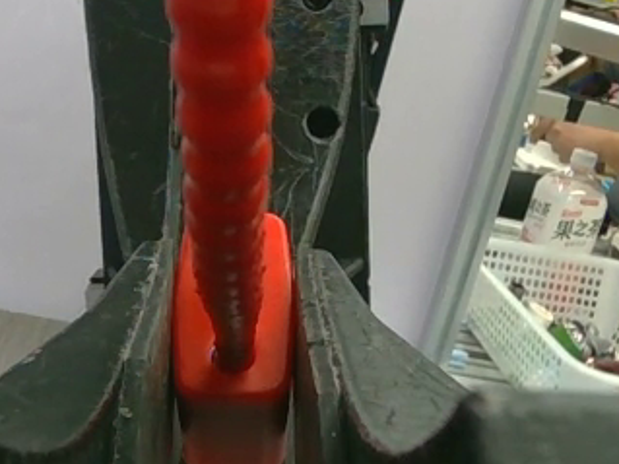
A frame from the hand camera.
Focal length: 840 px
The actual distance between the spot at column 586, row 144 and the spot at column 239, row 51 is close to 1031mm.
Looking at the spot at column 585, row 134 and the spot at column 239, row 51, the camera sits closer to the spot at column 239, row 51.
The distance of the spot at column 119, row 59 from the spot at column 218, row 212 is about 127mm.
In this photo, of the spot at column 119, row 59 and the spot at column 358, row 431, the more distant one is the spot at column 119, row 59.
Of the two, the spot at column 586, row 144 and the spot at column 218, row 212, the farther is the spot at column 586, row 144.
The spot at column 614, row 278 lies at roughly 1134mm from the camera.
